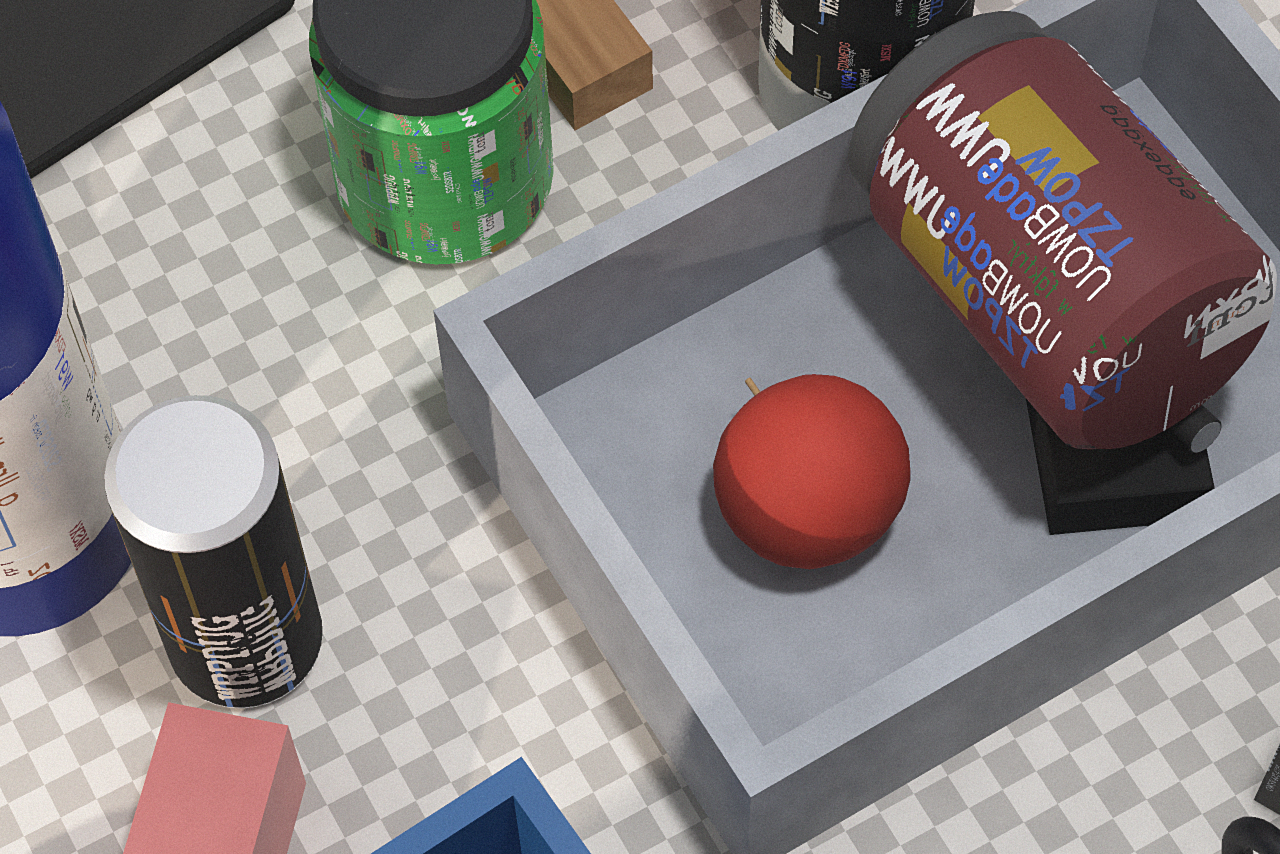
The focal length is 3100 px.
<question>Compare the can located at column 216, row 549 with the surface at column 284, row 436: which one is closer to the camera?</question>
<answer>the can located at column 216, row 549</answer>
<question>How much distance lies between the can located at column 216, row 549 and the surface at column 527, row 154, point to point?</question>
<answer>8.6 inches</answer>
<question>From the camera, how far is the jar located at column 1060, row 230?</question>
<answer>38.5 inches</answer>
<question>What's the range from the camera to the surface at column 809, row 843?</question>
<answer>40.2 inches</answer>
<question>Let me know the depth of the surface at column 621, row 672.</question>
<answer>41.0 inches</answer>
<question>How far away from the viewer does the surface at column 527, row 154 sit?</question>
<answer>42.7 inches</answer>
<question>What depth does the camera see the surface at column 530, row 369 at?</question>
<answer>42.3 inches</answer>
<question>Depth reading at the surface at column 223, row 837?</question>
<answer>38.2 inches</answer>
